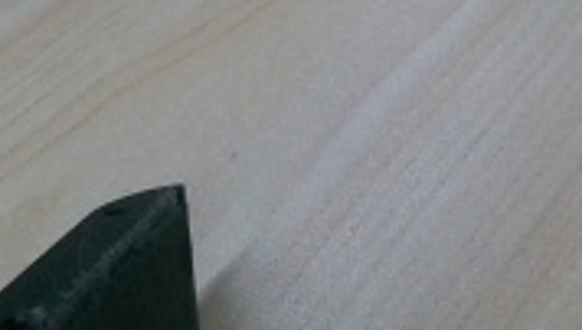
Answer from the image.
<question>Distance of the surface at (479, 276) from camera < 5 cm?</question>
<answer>No</answer>
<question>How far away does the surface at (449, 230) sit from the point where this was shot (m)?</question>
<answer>0.108 m</answer>
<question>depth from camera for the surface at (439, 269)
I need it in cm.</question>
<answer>10.5 cm</answer>
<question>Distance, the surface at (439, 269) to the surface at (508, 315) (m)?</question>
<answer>0.012 m</answer>
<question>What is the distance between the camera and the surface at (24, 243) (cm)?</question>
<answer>11.8 cm</answer>
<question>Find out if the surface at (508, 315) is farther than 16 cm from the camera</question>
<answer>No</answer>
